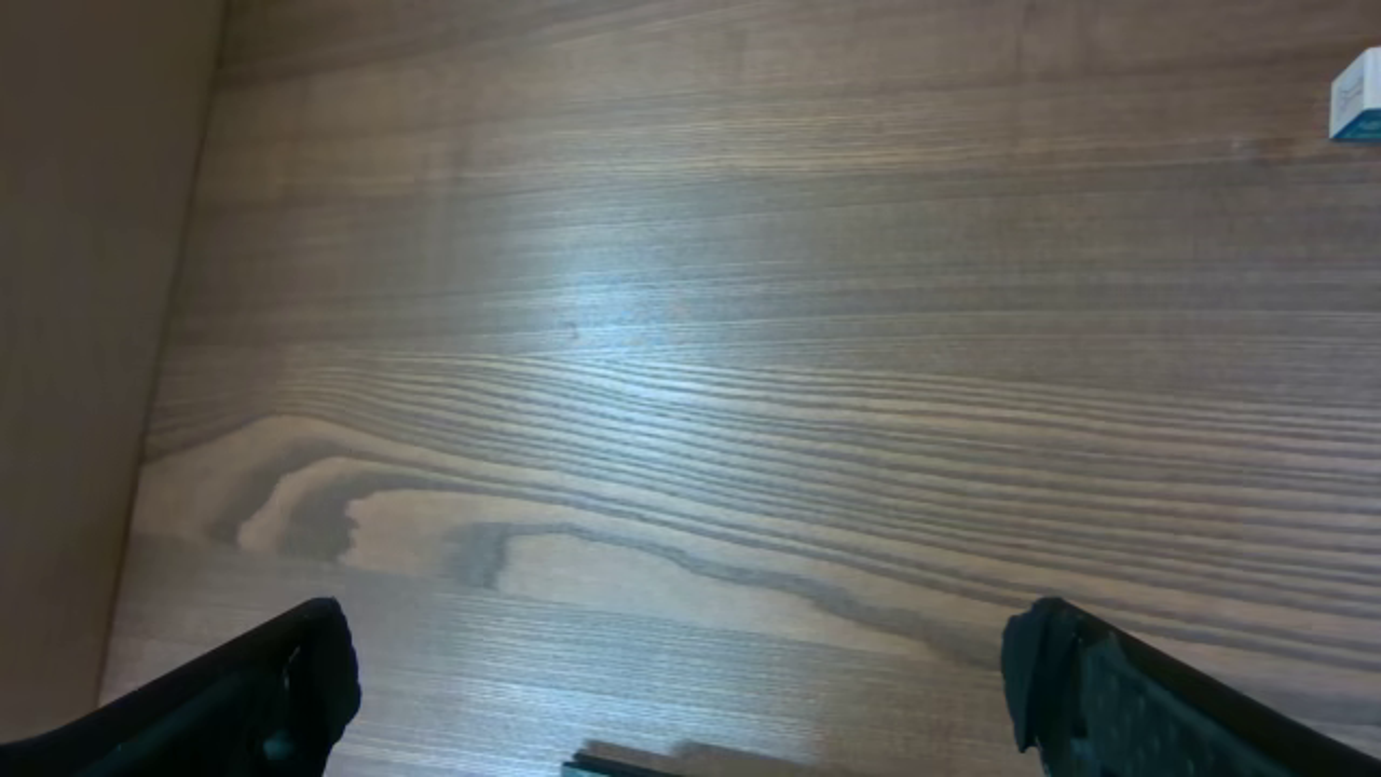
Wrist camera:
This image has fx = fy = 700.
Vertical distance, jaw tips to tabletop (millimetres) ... 306
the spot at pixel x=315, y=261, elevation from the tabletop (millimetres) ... 0
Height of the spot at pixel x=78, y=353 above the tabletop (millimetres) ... 58
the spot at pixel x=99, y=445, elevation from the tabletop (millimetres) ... 30
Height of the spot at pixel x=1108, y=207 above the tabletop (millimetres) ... 0
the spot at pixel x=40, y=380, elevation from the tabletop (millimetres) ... 76
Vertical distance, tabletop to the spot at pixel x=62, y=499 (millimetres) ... 47
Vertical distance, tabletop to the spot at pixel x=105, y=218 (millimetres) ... 59
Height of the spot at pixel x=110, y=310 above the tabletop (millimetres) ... 43
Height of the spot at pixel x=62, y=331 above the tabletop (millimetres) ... 70
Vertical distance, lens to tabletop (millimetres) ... 400
